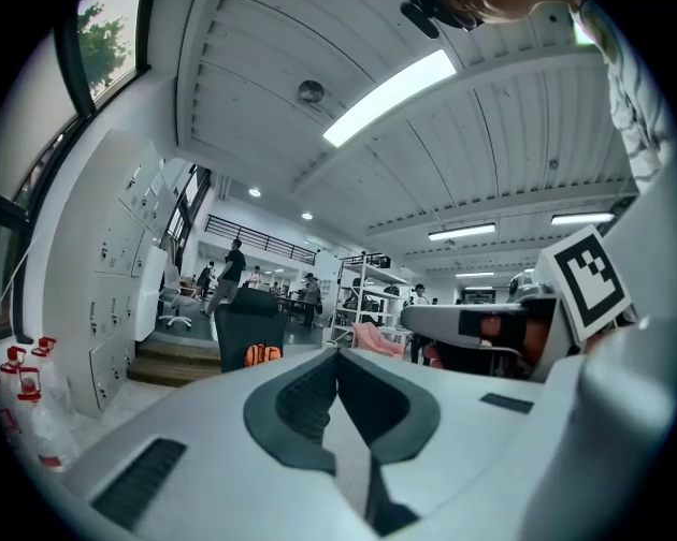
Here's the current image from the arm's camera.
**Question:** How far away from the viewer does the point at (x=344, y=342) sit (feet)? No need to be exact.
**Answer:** Roughly 10 ft.

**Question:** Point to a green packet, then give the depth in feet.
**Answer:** I can't find the green packet in this picture.

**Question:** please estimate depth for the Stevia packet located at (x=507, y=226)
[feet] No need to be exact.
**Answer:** I can't find the Stevia packet in this picture.

